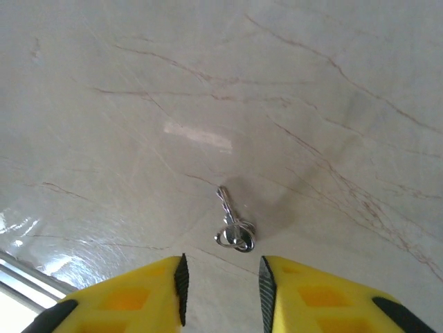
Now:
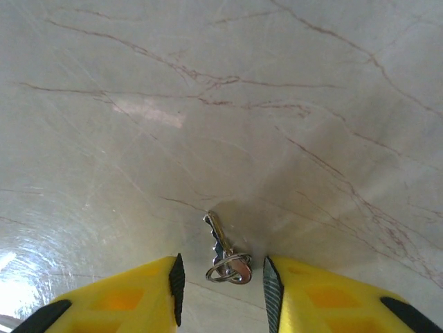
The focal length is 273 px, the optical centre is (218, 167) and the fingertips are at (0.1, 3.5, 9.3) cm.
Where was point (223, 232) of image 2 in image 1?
[231, 204]
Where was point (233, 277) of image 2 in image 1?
[240, 246]
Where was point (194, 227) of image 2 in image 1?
[210, 200]
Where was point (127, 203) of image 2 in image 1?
[160, 180]
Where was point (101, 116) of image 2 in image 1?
[145, 111]
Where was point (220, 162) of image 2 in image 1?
[228, 145]
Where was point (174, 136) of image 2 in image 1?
[194, 124]
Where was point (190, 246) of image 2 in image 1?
[207, 218]
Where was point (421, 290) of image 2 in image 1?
[401, 262]
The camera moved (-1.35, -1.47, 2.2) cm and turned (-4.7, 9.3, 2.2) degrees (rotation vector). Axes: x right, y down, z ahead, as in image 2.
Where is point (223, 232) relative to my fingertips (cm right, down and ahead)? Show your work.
Match in image 1: (231, 204)
Lens distortion: small
With the camera's turn undone = (231, 204) rotated by (4.7, -9.3, -2.2) degrees = (188, 182)
Parallax in y = 182 - 232 = -50 px
Pixels from centre = 182 - 167 = 15 px
Depth = (focal length × move down - pixels from centre × move ahead) / parallax = (273 × (-1.47) - 15 × 2.2) / (-50) = (-401.31 - 33) / (-50) = -434.31 / (-50) = 8.7 cm
Right of the camera = (x - centre x) × depth / focal length = (223 - 218) × 8.7 / 273 = 0.2 cm
Down from the camera = (y - centre y) × depth / focal length = (232 - 167) × 8.7 / 273 = 2.1 cm
From the fingertips = (right, down, depth) - fingertips = (0.2, 2.1, 8.7) - (0.1, 3.5, 9.3) = (0.1, -1.4, -0.6) cm
If I closed now, would that point be between the fingertips? maybe
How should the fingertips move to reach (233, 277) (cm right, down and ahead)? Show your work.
Match in image 1: (240, 246)
Lens distortion: small
With the camera's turn undone = (240, 246) rotated by (4.7, -9.3, -2.2) degrees = (198, 222)
Parallax in y = 222 - 277 = -55 px
Pixels from centre = 222 - 167 = 55 px
Depth = (focal length × move down - pixels from centre × move ahead) / parallax = (273 × (-1.47) - 55 × 2.2) / (-55) = (-401.31 - 121) / (-55) = -522.31 / (-55) = 9.5 cm
Right of the camera = (x - centre x) × depth / focal length = (233 - 218) × 9.5 / 273 = 0.5 cm
Down from the camera = (y - centre y) × depth / focal length = (277 - 167) × 9.5 / 273 = 3.8 cm
From the fingertips = (right, down, depth) - fingertips = (0.5, 3.8, 9.5) - (0.1, 3.5, 9.3) = (0.4, 0.3, 0.2) cm
If I closed now, would that point be between the fingertips? yes
